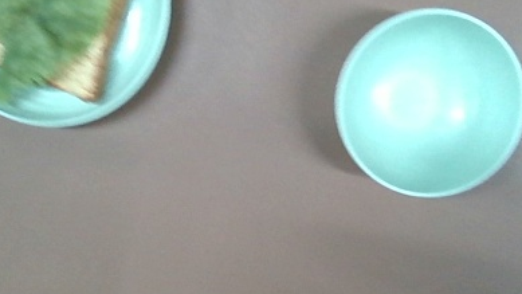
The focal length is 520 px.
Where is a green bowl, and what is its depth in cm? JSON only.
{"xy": [431, 100], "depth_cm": 41.9}
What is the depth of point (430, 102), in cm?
41.9
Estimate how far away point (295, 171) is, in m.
0.441
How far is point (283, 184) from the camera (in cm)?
44.3
